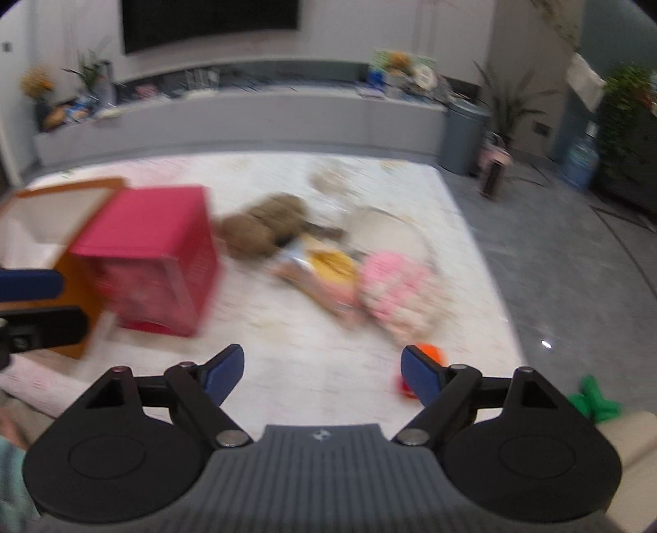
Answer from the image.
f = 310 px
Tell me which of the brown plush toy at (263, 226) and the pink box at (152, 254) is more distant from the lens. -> My answer is the brown plush toy.
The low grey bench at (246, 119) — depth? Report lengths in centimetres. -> Somewhere near 158.2cm.
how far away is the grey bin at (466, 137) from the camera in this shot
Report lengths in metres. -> Somewhere near 1.392m.
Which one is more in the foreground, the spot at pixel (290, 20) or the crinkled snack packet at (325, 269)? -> Looks like the crinkled snack packet at (325, 269).
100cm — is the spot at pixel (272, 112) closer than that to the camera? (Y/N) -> N
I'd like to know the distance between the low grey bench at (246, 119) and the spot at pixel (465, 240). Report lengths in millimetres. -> Somewhere around 1569mm.
